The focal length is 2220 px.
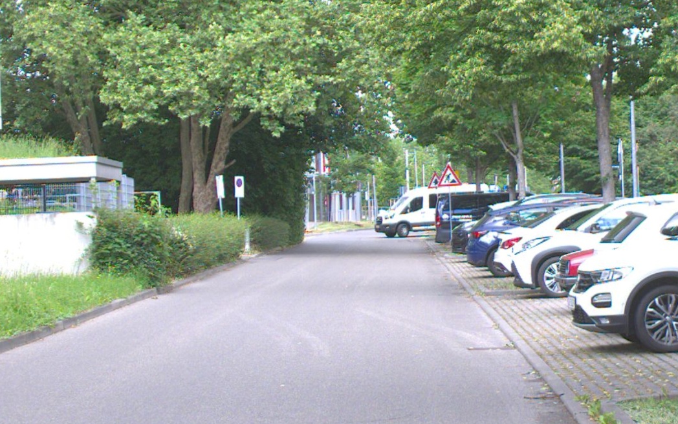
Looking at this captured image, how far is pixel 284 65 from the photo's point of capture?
231ft

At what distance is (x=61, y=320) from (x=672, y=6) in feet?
45.1

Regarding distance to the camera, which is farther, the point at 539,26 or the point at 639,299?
the point at 539,26

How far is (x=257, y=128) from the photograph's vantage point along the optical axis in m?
78.0

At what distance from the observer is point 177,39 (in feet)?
231

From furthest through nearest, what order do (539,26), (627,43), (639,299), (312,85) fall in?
(312,85) → (627,43) → (539,26) → (639,299)

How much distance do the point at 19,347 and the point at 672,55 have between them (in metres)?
16.3

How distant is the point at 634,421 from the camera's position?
14.6 meters

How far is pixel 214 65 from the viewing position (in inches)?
2784

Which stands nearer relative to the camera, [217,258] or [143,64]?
[217,258]

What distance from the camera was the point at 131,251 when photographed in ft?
132

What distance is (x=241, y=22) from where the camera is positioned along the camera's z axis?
7218 cm

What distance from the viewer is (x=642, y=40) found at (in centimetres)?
3706

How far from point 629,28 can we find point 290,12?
3528 cm

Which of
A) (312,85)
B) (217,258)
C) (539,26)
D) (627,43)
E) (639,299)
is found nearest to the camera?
(639,299)

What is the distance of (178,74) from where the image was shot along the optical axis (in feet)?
231

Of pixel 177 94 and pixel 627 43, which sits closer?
pixel 627 43

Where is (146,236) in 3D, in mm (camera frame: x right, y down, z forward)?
(-3480, 444, 40277)

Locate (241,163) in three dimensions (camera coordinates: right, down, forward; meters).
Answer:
(-3.39, -1.68, 77.59)

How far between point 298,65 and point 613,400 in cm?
5408

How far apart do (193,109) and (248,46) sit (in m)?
2.65

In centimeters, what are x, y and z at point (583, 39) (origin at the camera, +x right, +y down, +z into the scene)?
(389, -272, 3520)

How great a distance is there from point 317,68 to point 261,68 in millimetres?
1980
